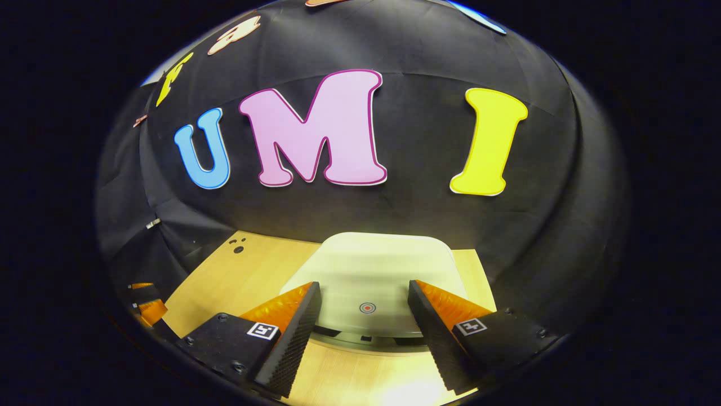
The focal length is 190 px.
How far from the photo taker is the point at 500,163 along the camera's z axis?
12.32 inches

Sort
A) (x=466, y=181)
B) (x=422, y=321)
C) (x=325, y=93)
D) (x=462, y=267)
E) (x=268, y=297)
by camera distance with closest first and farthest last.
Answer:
(x=422, y=321), (x=325, y=93), (x=466, y=181), (x=268, y=297), (x=462, y=267)

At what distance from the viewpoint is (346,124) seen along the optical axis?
0.326m

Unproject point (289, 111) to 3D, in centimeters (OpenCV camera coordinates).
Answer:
(-15.6, -23.9, 31.8)

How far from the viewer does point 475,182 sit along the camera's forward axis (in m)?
0.364

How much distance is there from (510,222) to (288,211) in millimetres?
707

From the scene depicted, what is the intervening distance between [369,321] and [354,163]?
1.108ft

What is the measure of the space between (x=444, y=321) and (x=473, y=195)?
1.335ft

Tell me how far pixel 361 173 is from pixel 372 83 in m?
0.225

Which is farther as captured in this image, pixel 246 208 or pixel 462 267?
pixel 246 208

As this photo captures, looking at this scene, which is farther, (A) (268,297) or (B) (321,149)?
(A) (268,297)

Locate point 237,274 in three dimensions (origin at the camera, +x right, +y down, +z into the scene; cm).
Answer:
(-46.1, 27.7, 51.5)

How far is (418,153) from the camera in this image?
0.348 metres

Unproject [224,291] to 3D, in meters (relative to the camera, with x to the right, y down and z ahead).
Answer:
(-0.478, 0.325, 0.431)

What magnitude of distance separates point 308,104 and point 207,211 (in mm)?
760

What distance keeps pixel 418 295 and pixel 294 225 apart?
557 mm

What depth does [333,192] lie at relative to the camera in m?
0.452

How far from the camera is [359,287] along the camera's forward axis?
17.5 centimetres

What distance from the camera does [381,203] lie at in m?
0.454

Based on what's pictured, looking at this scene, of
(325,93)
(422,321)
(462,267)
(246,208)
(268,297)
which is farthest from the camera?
(246,208)

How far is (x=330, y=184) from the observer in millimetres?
432

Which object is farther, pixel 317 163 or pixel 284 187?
pixel 284 187

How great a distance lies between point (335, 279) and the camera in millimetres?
187
